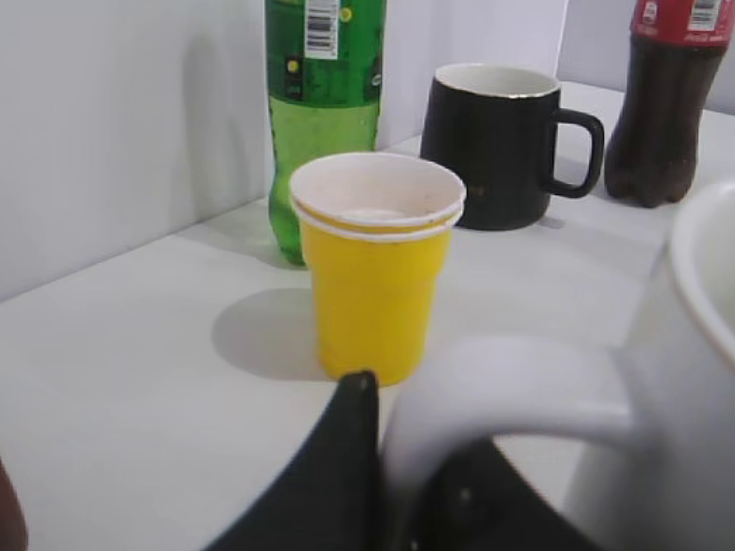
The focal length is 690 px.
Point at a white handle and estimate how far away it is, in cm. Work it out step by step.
Location: (486, 388)
Endpoints: (385, 494), (613, 353)
Size in pixels = √((613 − 385)² + (494 − 353)²) = 268 px
True size ≈ 3.3 cm
Distance from the camera = focal length × true size / size in pixels = 690 × 3.3 / 268 = 8.5 cm
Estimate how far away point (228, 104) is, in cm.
41.4
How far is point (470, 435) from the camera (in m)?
0.080
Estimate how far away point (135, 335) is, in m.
0.321
